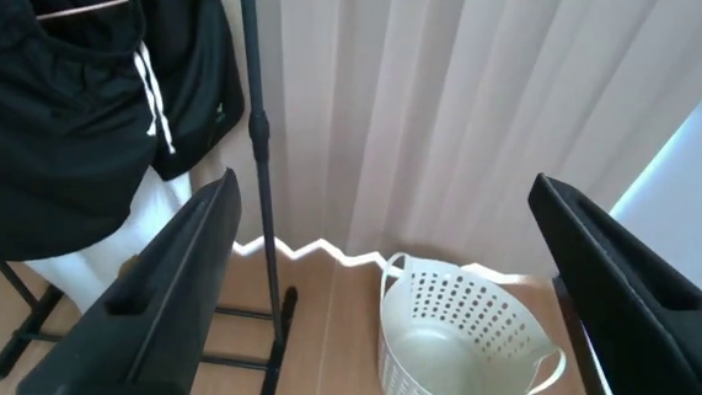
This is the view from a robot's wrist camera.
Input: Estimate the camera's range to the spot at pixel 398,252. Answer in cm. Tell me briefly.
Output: About 134.5 centimetres from the camera.
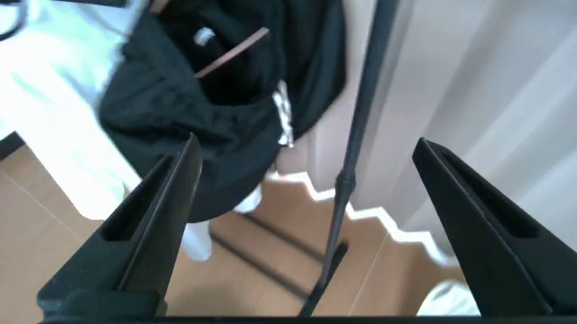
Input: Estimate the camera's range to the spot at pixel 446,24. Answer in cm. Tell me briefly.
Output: About 56.9 centimetres from the camera.
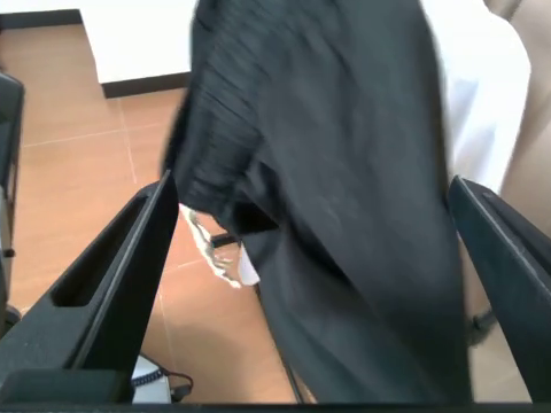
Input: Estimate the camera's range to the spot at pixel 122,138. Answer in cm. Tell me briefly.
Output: About 172.1 centimetres from the camera.
